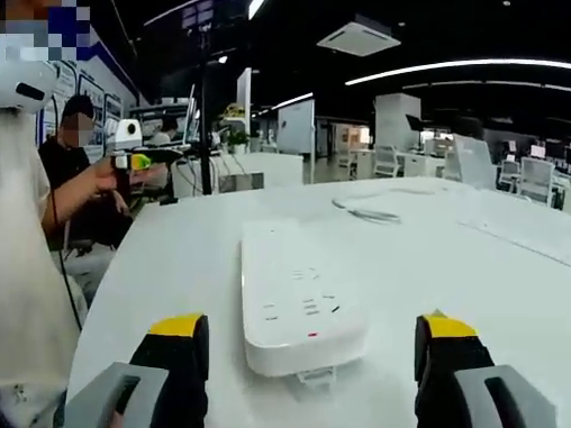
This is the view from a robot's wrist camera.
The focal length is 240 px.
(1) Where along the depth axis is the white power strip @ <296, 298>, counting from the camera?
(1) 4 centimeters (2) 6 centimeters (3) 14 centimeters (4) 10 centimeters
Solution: (3) 14 centimeters
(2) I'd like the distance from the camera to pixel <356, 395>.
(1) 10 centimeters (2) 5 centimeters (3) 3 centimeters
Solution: (1) 10 centimeters
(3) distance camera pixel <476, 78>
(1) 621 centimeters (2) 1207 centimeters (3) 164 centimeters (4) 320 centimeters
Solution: (4) 320 centimeters
